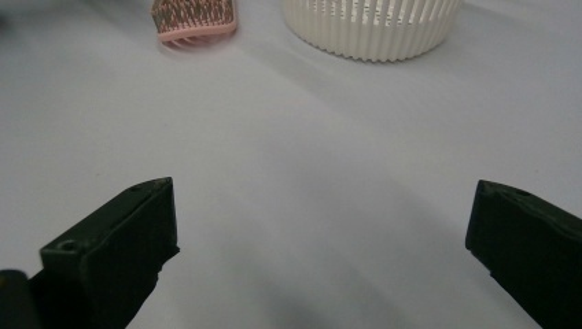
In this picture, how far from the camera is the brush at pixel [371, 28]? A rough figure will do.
Approx. 8 in.
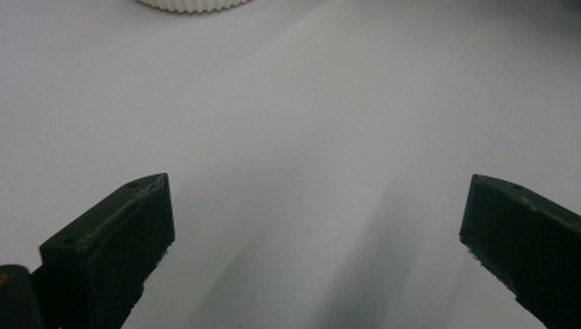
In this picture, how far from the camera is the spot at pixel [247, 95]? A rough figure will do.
Approx. 7 in.
